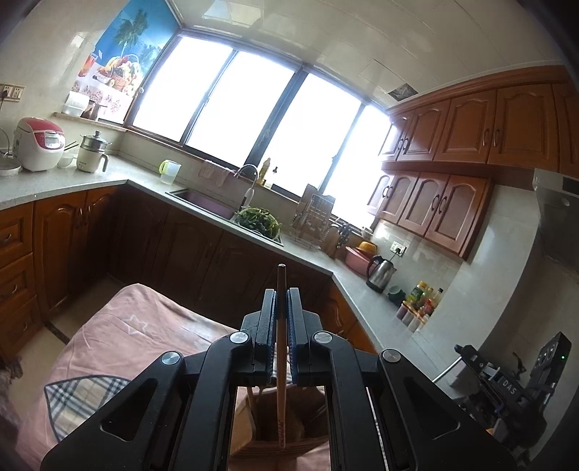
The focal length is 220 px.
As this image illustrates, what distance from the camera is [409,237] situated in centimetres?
154.8

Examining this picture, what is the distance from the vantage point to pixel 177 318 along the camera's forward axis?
0.48 meters

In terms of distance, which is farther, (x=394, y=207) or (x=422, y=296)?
(x=394, y=207)

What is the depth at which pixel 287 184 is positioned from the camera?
192.3 centimetres

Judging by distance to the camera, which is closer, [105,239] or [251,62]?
[105,239]

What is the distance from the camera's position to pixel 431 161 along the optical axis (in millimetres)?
1026

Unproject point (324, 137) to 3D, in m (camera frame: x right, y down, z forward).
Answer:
(0.417, -0.910, 1.852)

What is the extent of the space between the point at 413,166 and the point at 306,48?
1.28 metres

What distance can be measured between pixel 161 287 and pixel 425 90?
2313 millimetres

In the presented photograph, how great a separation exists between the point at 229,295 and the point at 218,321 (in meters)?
0.23

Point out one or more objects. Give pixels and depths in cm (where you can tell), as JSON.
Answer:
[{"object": "rice cooker", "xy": [38, 149]}, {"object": "wooden utensil holder", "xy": [263, 447]}, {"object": "thin metallic-looking rod", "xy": [447, 370], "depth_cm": 59.3}, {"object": "table", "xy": [119, 348], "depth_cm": 30.5}, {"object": "wooden chopstick", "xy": [280, 348]}]

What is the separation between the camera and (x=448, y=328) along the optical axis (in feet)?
2.34

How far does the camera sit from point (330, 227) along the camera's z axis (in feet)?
5.50

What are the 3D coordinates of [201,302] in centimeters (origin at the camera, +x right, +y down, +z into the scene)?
(-50.6, 42.6, 137.0)

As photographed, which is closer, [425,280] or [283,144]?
[425,280]

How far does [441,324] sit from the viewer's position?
2.494 feet

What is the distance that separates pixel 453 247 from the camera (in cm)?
82.4

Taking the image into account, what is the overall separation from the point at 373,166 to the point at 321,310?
1.39 metres
